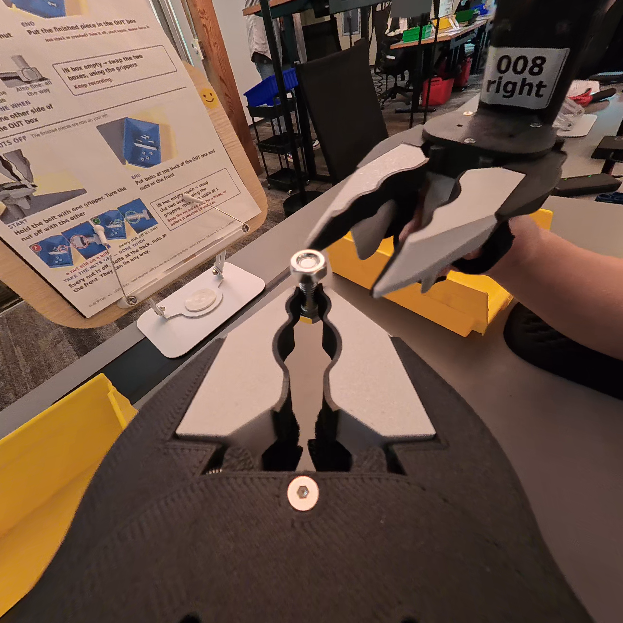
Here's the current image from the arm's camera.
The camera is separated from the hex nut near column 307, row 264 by 12.4 cm.
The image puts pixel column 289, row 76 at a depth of 194.4 cm.
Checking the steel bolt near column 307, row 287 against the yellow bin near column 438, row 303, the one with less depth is the steel bolt.
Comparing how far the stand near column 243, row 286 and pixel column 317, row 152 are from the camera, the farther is pixel column 317, row 152.
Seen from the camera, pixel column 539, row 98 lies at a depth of 15.0 cm.
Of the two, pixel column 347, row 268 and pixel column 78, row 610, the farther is pixel column 347, row 268.
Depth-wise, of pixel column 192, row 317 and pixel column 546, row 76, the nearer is pixel column 546, row 76.
